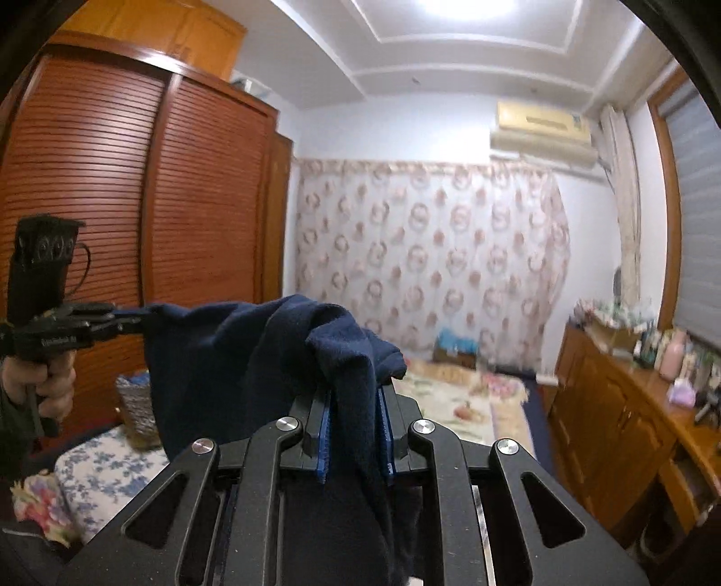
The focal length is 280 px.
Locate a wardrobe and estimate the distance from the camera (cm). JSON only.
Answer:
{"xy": [135, 217], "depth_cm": 79.4}

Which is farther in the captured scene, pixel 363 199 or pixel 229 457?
pixel 363 199

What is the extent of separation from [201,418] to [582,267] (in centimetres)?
235.3

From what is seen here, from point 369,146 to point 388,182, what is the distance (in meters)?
0.38

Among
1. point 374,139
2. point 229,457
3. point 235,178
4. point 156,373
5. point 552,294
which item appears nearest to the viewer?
point 229,457

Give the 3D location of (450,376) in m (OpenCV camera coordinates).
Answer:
(0.502, 0.399, 1.338)

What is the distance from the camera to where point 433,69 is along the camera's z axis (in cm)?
146.2

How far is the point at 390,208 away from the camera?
82.94 inches

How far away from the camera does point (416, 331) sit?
2168 mm

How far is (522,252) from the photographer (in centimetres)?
173.9

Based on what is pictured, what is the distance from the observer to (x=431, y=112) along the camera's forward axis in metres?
1.83

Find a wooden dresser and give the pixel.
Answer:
[622,415]

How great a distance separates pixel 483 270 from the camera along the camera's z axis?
1.91 meters

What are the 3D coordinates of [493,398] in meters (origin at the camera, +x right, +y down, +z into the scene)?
(0.666, 0.472, 1.142)

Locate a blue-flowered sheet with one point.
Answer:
(108,469)

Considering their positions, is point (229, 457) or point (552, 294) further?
point (552, 294)

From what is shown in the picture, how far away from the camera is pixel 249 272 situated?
144.4 centimetres

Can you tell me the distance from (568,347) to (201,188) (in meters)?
2.48

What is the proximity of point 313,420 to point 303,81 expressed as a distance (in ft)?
8.24

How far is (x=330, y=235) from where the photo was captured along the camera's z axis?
2.33m
